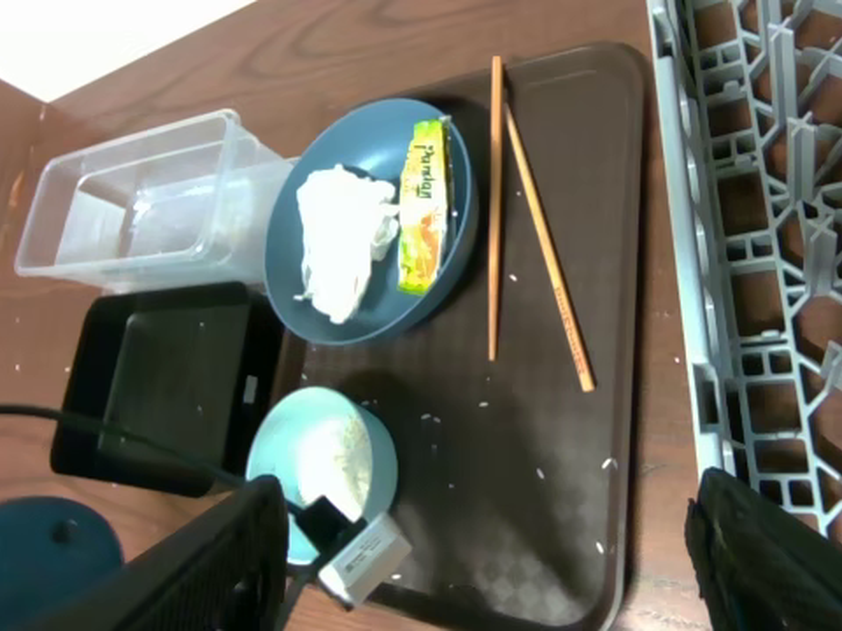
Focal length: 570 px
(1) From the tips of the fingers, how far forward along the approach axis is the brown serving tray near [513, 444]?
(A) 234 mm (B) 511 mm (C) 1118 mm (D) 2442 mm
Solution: A
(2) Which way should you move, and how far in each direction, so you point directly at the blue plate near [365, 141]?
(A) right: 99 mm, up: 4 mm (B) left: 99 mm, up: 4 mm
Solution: B
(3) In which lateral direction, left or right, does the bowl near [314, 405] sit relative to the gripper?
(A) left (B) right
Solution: A
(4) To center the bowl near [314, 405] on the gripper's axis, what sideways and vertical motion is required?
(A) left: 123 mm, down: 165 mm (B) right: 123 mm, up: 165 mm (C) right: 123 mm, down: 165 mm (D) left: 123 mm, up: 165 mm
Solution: A
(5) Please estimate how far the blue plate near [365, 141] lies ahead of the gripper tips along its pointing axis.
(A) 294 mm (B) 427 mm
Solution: B
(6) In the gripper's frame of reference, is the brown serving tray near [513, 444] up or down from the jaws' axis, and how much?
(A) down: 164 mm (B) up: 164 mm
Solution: A
